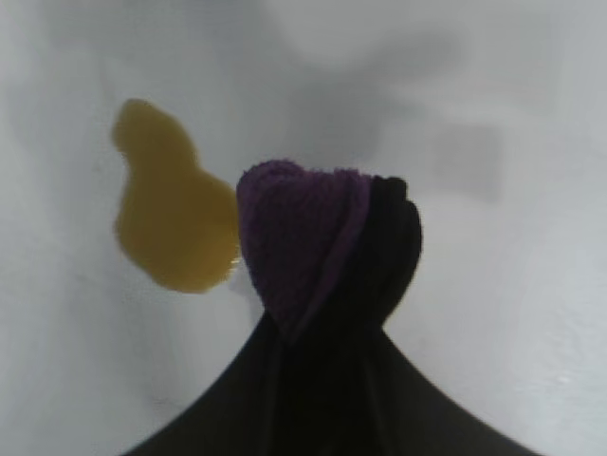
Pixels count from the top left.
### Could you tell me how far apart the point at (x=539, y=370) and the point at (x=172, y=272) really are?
about 0.150 m

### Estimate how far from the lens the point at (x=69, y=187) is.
about 0.204 m

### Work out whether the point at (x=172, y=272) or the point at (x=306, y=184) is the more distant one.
the point at (x=172, y=272)

